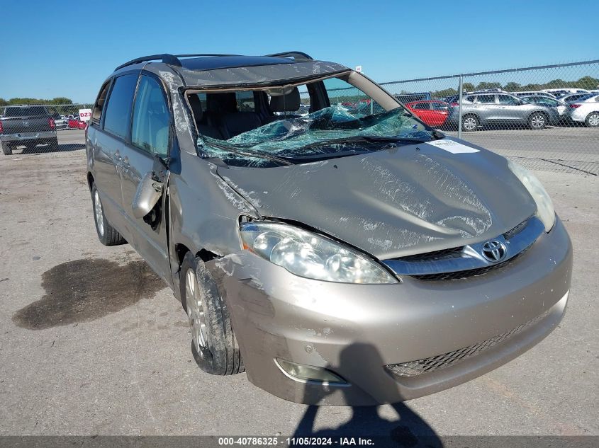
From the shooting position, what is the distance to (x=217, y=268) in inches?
90.8

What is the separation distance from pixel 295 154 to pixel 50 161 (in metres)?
14.0

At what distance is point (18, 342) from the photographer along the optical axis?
10.7 feet

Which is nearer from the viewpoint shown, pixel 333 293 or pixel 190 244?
pixel 333 293

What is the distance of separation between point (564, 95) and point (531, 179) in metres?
15.5

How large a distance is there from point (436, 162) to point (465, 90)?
10761 mm

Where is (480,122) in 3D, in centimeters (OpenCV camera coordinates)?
(478, -268, 1323)

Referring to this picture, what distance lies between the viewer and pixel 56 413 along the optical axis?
2479 millimetres

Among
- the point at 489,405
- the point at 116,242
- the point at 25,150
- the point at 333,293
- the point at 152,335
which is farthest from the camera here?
the point at 25,150

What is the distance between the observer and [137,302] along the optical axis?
3793 millimetres

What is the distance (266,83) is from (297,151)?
784 millimetres

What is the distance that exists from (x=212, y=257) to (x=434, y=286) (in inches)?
40.8

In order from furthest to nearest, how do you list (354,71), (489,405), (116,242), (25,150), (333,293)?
(25,150) → (116,242) → (354,71) → (489,405) → (333,293)

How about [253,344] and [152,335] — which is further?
[152,335]

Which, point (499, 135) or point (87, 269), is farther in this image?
point (499, 135)

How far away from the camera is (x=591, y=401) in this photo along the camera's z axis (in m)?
2.37

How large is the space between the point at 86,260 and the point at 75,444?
2871 millimetres

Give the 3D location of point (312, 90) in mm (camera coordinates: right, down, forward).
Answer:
(117, -1224, 4594)

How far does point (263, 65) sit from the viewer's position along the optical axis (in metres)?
3.68

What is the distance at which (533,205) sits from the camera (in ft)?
8.64

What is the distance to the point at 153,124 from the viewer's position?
3379 mm

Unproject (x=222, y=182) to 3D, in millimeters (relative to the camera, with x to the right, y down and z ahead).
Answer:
(-382, -203, 2473)

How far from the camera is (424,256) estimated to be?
83.7 inches
